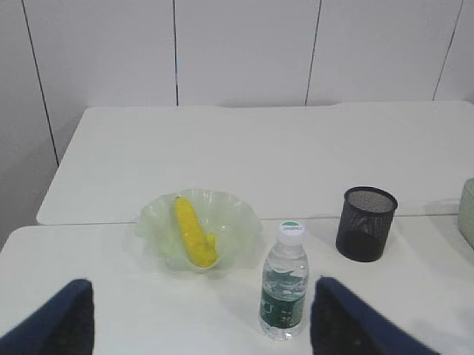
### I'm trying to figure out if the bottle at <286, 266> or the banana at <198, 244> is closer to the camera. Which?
The bottle.

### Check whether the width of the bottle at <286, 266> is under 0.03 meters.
No.

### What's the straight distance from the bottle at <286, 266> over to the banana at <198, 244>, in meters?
0.196 meters.

